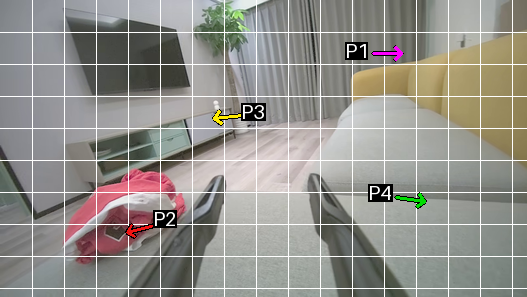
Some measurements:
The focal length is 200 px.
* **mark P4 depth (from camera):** 0.36 metres
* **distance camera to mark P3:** 2.75 metres
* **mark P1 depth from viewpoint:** 2.77 metres
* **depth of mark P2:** 0.36 metres
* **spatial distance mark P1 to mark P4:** 3.34 metres
